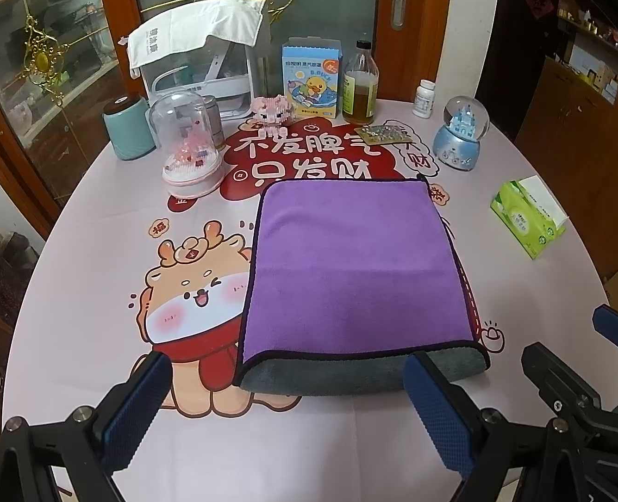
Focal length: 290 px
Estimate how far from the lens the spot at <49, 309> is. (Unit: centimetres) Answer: 30.5 centimetres
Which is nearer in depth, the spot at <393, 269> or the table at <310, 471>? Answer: the table at <310, 471>
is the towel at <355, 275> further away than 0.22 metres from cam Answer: yes
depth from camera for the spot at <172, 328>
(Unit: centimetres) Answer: 30.7 centimetres
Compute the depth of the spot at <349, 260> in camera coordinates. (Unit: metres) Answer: 0.369 metres
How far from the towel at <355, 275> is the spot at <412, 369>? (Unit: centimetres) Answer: 25.6 centimetres
